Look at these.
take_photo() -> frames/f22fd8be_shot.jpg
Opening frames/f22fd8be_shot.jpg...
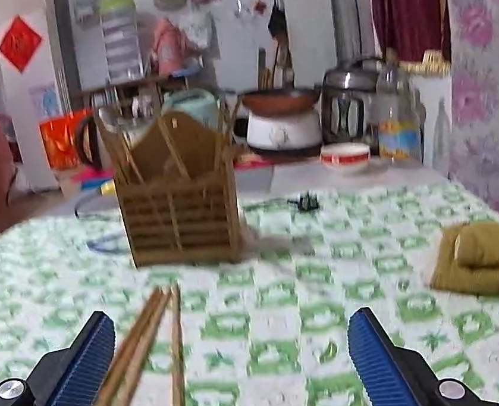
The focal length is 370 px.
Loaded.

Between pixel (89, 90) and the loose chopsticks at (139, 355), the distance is 2340mm.
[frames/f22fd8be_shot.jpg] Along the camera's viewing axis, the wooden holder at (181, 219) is 455mm out.
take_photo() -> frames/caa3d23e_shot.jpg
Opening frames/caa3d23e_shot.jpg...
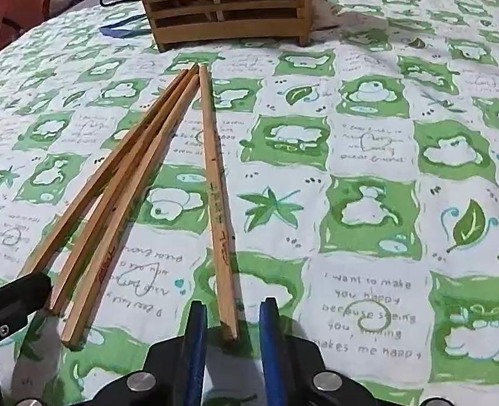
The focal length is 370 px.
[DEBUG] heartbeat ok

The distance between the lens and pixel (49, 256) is 162mm.
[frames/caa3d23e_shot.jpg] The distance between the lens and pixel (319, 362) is 86mm.
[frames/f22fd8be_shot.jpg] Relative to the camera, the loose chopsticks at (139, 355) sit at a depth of 296mm.
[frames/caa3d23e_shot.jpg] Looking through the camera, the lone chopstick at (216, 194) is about 173mm away.
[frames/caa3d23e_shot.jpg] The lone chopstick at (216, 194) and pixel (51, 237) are 87mm apart.
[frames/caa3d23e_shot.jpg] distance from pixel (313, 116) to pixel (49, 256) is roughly 164mm
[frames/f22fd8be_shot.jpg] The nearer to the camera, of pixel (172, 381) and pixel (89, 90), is pixel (172, 381).
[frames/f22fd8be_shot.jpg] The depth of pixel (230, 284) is 411mm.
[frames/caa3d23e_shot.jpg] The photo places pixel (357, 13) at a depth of 318mm.
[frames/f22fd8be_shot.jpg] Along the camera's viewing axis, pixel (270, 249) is 486mm out.
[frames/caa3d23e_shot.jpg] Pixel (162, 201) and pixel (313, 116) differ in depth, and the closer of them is pixel (162, 201).
